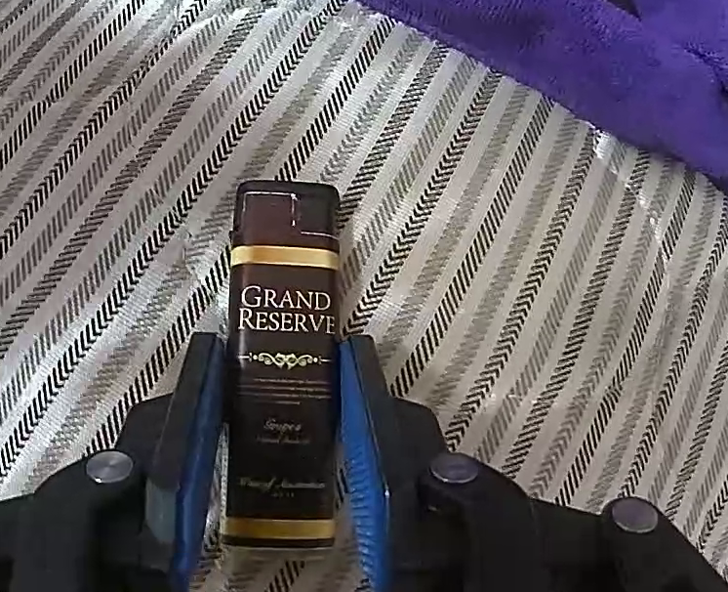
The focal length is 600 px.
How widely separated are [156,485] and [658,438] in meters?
0.120

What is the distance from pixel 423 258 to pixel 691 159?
0.246ft

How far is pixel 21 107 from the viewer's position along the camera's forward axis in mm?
130

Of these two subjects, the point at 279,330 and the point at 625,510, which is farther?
the point at 279,330

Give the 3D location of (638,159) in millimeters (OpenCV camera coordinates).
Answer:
(77, -35, 152)

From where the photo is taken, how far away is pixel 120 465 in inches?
3.00

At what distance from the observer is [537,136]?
0.488ft

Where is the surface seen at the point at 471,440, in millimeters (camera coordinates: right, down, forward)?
(24, 32, 130)

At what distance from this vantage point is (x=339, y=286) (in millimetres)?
123

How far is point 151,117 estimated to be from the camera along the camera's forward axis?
13.5 centimetres

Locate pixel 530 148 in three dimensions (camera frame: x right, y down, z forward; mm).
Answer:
(44, -37, 148)

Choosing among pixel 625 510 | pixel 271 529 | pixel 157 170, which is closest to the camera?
pixel 625 510

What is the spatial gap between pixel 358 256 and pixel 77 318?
65 mm

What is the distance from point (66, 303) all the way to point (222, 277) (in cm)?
3.6

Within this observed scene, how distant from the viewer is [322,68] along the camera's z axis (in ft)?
0.475

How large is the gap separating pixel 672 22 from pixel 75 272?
0.173 m

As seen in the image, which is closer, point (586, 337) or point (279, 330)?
point (279, 330)

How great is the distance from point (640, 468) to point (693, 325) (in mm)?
40

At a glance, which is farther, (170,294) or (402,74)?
(402,74)

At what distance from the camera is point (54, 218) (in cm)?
12.7

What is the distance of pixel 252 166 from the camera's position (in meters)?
0.136

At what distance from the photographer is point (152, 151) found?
13.3 centimetres

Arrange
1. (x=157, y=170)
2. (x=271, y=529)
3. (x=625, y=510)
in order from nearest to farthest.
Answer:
(x=625, y=510) < (x=271, y=529) < (x=157, y=170)
